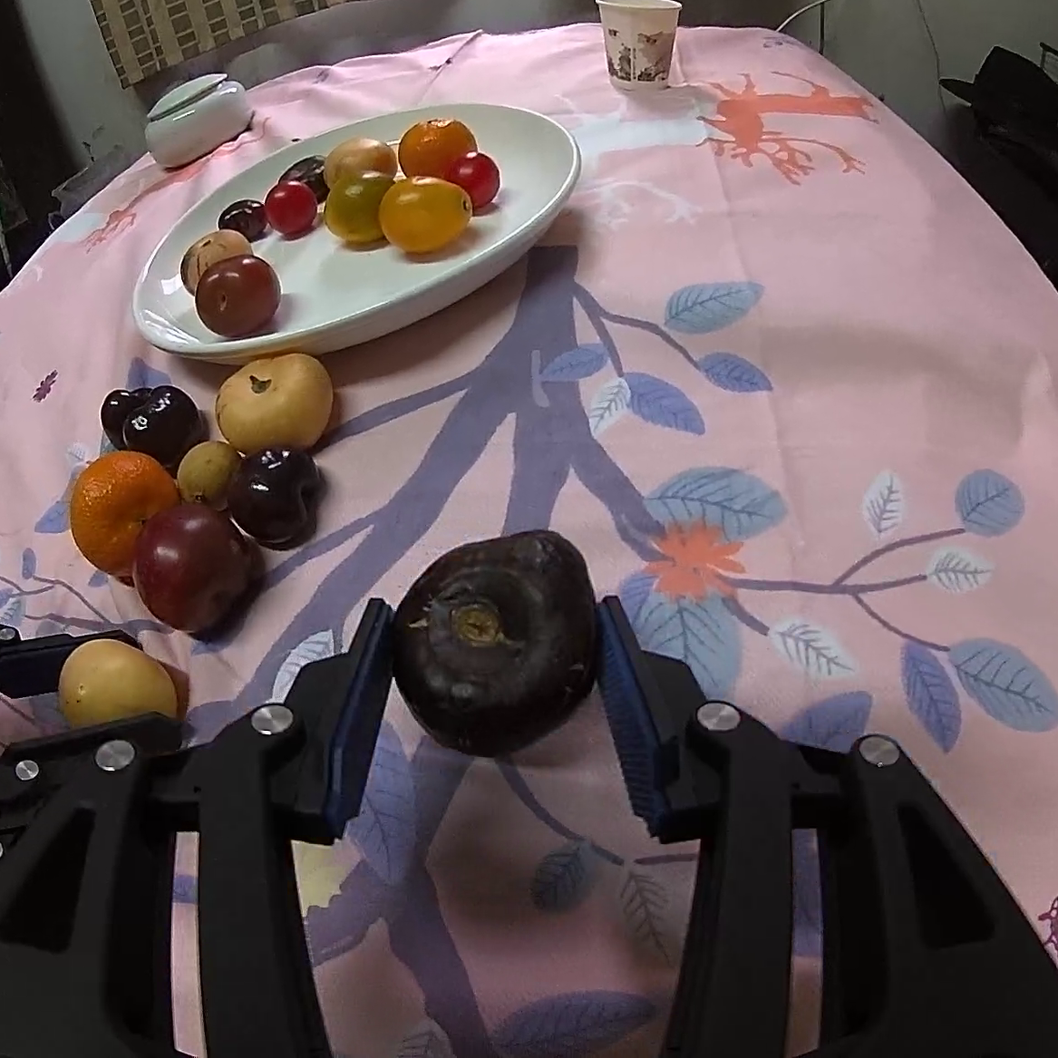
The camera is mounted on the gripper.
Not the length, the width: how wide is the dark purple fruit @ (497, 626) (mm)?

My estimate is 41 mm.

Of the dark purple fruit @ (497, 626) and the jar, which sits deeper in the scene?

It would be the jar.

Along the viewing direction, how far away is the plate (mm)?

Approximately 250 mm.

